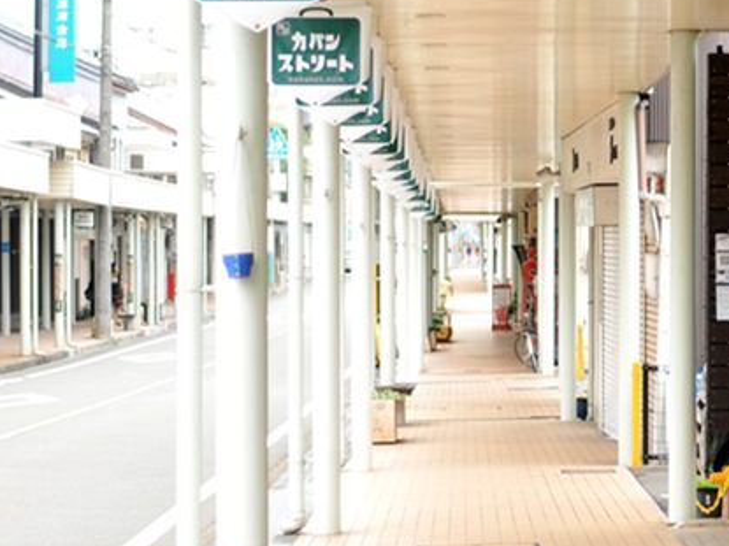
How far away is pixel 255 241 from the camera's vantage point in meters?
9.57

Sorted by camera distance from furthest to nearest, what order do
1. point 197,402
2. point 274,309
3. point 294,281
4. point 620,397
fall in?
point 274,309
point 620,397
point 294,281
point 197,402

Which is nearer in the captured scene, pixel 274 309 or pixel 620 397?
pixel 620 397

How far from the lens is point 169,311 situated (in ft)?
222

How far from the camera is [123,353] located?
44.7 m

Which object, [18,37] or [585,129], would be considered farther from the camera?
[18,37]

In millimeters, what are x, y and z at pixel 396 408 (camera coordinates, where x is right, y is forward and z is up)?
(374, 24782, -1612)

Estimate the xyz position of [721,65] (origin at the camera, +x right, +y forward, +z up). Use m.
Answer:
(2.81, 16.29, 1.64)

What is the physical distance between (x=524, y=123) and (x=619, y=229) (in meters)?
4.21

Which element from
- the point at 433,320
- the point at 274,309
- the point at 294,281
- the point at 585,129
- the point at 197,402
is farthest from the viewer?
the point at 274,309

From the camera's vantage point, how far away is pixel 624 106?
2145cm

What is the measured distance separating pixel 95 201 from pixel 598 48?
29.7 m

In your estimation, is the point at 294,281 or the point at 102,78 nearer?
the point at 294,281

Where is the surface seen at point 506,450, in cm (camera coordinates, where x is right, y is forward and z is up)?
(158, 2306, -198)

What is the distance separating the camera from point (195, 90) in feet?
33.4

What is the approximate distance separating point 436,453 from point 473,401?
9.01 m

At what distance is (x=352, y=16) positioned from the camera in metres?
13.4

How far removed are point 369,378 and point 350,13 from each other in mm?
7768

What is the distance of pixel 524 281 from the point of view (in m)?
47.7

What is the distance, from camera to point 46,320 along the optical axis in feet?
189

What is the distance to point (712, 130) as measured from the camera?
53.4ft

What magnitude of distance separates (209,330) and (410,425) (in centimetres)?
2600

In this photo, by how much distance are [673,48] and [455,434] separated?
10.4m
